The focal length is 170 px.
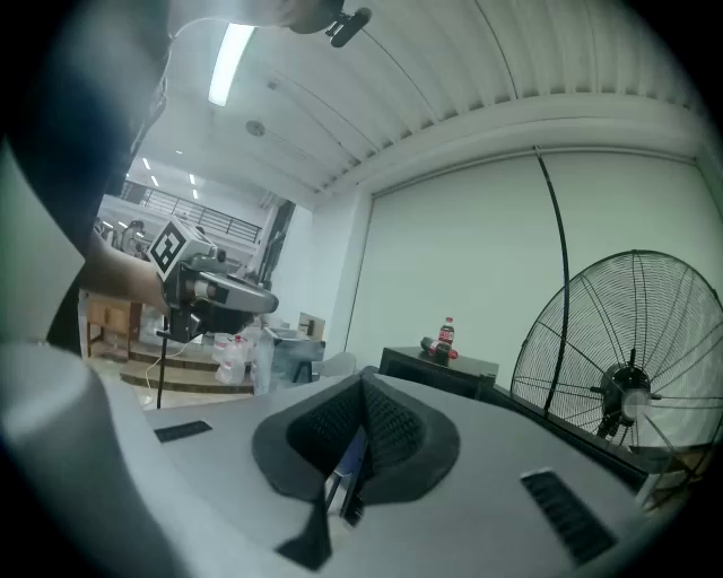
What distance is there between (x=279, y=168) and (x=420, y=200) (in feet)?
6.844

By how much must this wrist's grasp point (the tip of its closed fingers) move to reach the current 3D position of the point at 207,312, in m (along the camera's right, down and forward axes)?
(-0.218, -0.021, 0.089)

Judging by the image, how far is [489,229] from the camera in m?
0.989

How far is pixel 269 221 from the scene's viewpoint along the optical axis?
603.2 centimetres

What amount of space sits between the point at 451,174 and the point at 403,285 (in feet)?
3.629

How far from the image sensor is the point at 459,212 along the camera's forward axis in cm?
117.2

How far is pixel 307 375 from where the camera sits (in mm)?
1423

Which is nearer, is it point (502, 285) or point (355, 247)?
point (502, 285)

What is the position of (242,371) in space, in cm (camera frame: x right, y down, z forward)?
(-133.2, 90.8, 154.7)

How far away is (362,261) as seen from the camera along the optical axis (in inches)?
73.44

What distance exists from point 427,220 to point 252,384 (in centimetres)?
242.1

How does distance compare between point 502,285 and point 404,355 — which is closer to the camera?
point 404,355

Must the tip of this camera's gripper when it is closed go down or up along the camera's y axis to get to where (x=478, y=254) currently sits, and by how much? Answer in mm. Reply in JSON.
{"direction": "up", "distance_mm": 293}

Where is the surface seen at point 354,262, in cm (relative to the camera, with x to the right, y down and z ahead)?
(-9.7, -29.2, 180.9)

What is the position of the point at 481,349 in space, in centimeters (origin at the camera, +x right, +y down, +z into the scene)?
(73.1, 36.9, 90.0)

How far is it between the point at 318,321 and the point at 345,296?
0.396 meters

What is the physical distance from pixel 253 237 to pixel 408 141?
6760 millimetres

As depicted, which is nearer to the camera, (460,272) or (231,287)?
(231,287)

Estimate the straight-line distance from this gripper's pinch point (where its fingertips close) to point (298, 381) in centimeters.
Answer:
158.4

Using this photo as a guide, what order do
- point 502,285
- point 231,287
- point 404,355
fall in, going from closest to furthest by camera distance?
point 231,287 < point 404,355 < point 502,285

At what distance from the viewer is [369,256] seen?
5.872ft

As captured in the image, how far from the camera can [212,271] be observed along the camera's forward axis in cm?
20.8

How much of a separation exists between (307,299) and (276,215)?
5952mm

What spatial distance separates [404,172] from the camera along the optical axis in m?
1.515

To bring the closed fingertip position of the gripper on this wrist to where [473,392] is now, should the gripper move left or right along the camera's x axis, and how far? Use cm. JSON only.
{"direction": "right", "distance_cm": 30.1}

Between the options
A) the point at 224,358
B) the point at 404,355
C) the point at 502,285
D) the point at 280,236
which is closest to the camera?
the point at 404,355

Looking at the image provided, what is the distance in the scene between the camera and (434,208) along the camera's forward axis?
4.395 feet
